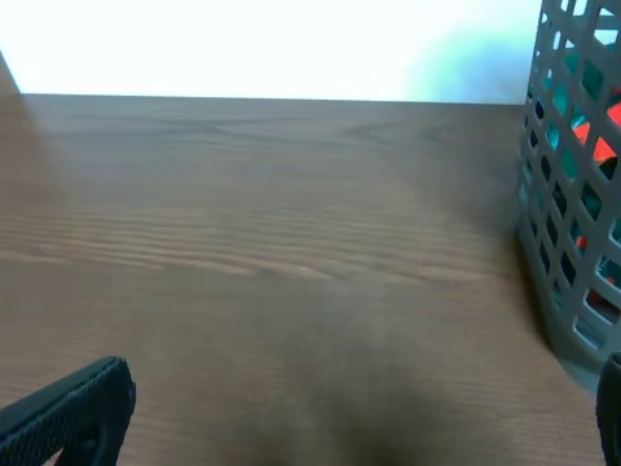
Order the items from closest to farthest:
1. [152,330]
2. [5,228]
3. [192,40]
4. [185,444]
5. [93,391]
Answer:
[93,391], [185,444], [152,330], [5,228], [192,40]

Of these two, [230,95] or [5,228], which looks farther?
[230,95]

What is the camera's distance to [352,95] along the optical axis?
0.597 m

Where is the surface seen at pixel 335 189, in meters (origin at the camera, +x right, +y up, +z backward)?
(0.026, 0.044, -0.425)

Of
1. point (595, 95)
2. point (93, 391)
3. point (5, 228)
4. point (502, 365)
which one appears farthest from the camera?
point (5, 228)

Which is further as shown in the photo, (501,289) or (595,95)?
(501,289)

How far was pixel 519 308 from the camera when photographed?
29.6cm

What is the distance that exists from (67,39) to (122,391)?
66.6 cm

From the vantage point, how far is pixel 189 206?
0.413 m

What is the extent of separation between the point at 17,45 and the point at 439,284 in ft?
2.229

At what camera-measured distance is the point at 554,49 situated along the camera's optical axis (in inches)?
9.67

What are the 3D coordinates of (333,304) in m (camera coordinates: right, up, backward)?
(0.017, -0.053, -0.308)

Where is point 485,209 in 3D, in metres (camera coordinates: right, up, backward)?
(0.166, 0.023, -0.388)

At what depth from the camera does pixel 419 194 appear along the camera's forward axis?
1.353ft

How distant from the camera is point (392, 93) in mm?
588

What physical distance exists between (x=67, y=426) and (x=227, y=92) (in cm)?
59.9

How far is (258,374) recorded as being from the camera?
10.52 inches

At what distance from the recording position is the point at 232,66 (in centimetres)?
59.8

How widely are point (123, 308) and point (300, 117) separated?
0.345 m

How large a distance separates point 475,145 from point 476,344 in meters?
0.288

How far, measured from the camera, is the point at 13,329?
1.001ft

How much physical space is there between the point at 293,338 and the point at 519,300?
6.61 inches

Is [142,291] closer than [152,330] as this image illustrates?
No
